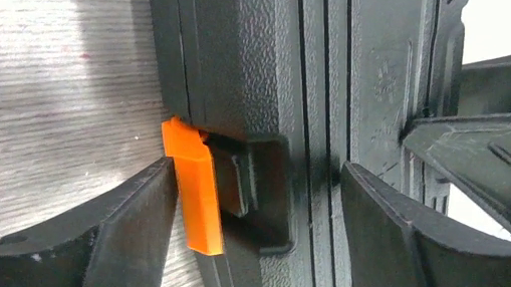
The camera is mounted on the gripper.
- Does the orange latch at [184, 144] lie left or right of the jaws?
A) right B) left
- B
